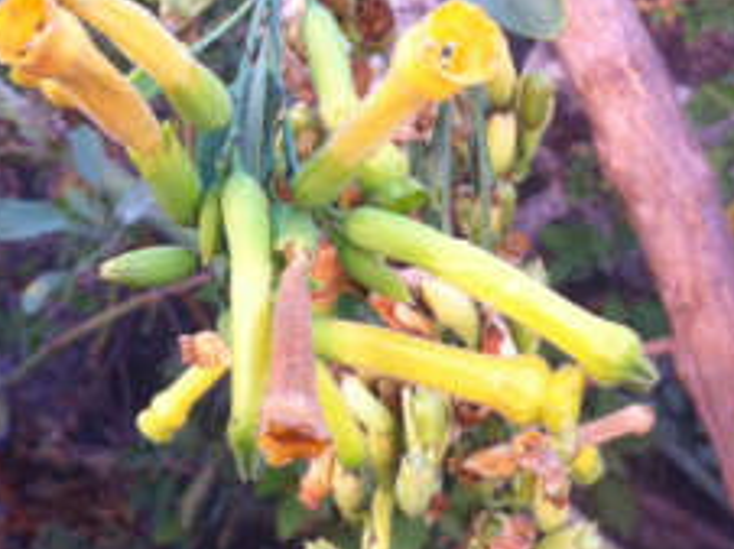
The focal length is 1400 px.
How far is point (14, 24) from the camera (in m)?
0.141
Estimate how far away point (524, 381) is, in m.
0.164
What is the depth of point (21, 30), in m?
0.142
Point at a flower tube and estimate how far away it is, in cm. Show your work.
Location: (508, 293)
Opposite edges: (349, 212), (654, 375)
Size in pixels = √((654 − 349)² + (375 − 212)²) = 346 px
True size ≈ 4.0 cm
Distance = focal length × true size ÷ size in pixels = 1400 × 4.0 ÷ 346 = 16.2 cm
